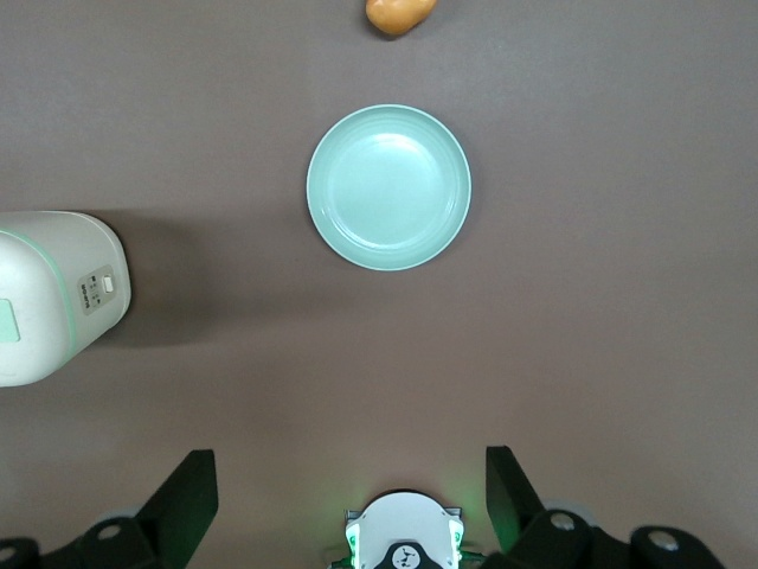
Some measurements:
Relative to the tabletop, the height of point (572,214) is 0.0cm.
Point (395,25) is 2.4cm above the tabletop.
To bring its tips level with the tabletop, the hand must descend 45.0cm.
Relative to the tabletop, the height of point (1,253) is 17.1cm.
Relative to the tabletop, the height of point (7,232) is 15.3cm.
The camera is 58.1cm above the tabletop.
